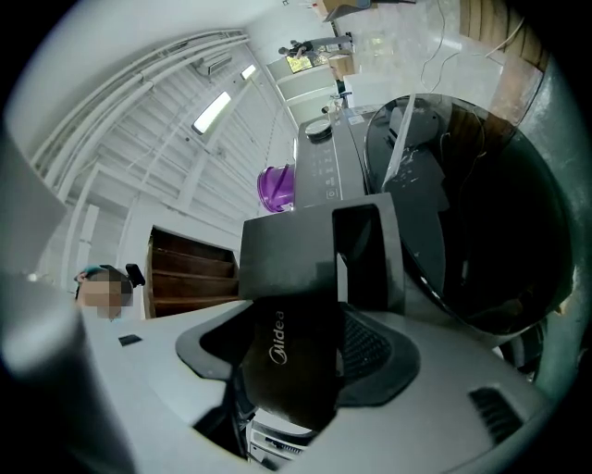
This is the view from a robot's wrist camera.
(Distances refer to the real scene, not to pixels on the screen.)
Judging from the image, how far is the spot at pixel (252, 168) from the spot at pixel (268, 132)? 5.3ft
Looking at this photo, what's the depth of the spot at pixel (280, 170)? 1.4ft
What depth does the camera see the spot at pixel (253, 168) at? 9.7ft
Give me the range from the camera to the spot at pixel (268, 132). 11.4ft
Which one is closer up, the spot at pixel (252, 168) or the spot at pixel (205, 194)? The spot at pixel (205, 194)
